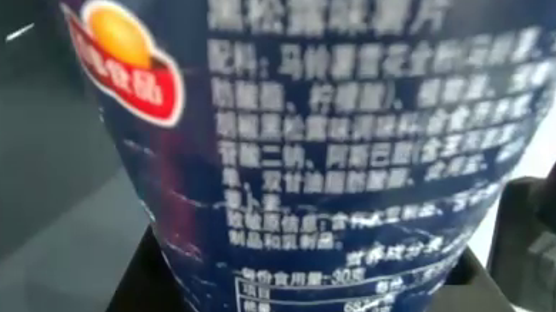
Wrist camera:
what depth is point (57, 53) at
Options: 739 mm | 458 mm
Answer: 458 mm
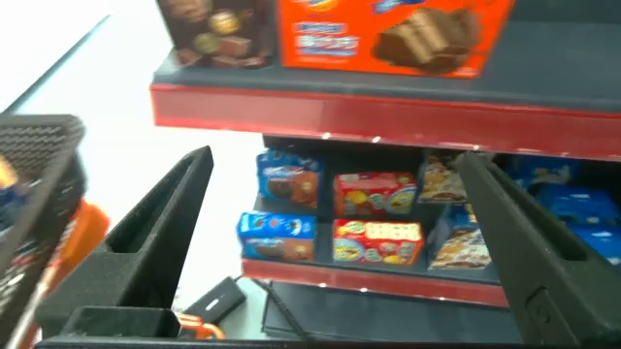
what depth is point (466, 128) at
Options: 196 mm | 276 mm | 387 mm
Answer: 276 mm
